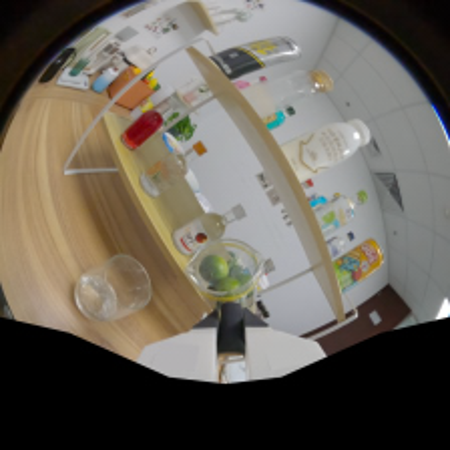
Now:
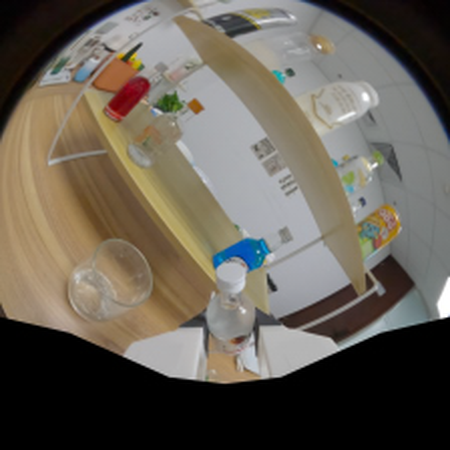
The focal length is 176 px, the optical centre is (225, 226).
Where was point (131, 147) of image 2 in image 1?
[143, 177]
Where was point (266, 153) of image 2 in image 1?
[269, 184]
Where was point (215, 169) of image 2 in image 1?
[220, 195]
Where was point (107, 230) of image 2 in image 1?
[113, 244]
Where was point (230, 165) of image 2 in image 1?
[234, 192]
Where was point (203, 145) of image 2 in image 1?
[211, 170]
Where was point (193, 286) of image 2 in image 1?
[187, 305]
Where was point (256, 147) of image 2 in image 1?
[261, 176]
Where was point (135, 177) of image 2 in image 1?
[145, 205]
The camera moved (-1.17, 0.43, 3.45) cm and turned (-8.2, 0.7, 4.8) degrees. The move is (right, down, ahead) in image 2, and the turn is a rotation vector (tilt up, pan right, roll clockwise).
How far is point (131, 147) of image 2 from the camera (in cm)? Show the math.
Same point in image 1: (143, 177)
Lens distortion: too large to triangulate
Depth ≈ 16.2 cm
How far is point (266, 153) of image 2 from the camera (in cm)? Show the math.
Same point in image 1: (269, 184)
Lens distortion: too large to triangulate
Depth ≈ 178.1 cm
